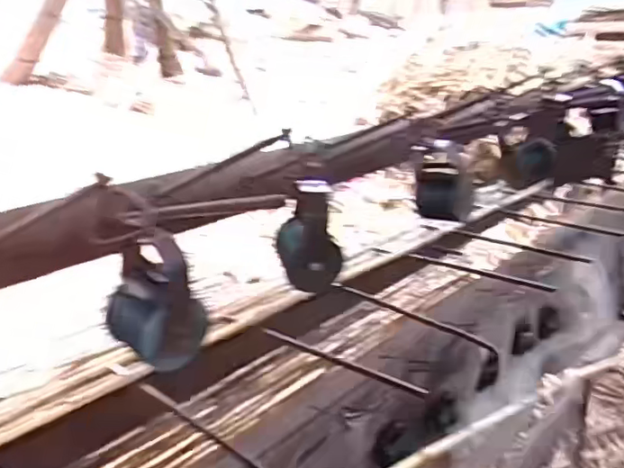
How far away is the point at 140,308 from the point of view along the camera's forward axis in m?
0.318

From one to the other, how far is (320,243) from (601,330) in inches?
51.35

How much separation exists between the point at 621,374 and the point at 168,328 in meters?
2.191

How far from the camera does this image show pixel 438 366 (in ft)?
2.904

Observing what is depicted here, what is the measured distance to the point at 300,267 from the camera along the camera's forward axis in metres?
0.417

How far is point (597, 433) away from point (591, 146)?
92.8 cm

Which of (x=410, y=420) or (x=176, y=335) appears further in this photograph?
(x=410, y=420)

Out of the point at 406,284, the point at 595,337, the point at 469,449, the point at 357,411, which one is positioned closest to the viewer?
the point at 357,411

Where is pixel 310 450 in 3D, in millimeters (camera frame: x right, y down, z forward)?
(-2, 270, 705)

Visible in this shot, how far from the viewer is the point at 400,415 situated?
874 millimetres

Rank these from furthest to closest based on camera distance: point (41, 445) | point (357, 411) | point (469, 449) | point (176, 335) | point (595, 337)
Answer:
1. point (595, 337)
2. point (469, 449)
3. point (357, 411)
4. point (41, 445)
5. point (176, 335)

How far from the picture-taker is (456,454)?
1081mm

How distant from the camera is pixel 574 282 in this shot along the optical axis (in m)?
1.361

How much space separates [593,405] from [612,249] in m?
0.825

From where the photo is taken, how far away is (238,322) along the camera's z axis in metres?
0.681

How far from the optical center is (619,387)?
6.750ft

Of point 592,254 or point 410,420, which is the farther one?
point 592,254

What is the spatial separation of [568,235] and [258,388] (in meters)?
0.930

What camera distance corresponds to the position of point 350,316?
1.155m

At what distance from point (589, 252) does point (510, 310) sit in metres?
0.494

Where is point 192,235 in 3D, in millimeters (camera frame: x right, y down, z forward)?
(-222, 3, 1051)

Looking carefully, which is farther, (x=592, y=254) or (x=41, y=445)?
(x=592, y=254)

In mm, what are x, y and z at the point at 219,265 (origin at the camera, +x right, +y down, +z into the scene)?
(-172, 58, 1050)
